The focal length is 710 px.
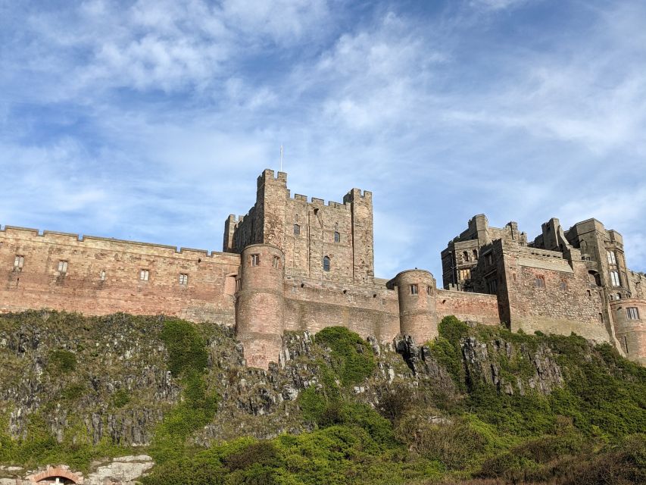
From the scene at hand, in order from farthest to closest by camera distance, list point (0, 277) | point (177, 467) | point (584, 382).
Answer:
point (584, 382)
point (0, 277)
point (177, 467)

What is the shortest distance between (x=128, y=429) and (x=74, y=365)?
574 cm

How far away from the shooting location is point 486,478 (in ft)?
125

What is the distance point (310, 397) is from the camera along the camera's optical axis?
4638 centimetres

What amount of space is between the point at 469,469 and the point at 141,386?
20.2 metres

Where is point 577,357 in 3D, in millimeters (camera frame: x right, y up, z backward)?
(20521, -9253, -57344)

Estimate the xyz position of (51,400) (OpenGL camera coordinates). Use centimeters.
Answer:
(-1566, -910, -4097)

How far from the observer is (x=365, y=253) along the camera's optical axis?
6300 cm

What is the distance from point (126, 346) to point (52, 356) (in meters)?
4.59

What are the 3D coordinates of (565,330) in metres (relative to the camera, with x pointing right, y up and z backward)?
(20.61, -7.44, -60.47)

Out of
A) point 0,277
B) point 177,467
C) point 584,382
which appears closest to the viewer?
point 177,467

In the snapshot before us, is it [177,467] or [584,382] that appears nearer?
[177,467]

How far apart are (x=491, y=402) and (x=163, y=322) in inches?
934

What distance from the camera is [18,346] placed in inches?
1703

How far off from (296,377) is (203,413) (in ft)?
23.3

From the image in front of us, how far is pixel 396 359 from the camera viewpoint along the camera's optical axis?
52844 millimetres

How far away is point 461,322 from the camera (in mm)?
57250

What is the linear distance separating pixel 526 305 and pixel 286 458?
29.4 m

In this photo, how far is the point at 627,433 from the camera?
164 ft

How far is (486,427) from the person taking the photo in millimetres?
47375

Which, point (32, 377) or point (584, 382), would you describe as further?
point (584, 382)

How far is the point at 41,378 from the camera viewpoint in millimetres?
41875

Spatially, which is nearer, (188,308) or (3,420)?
(3,420)
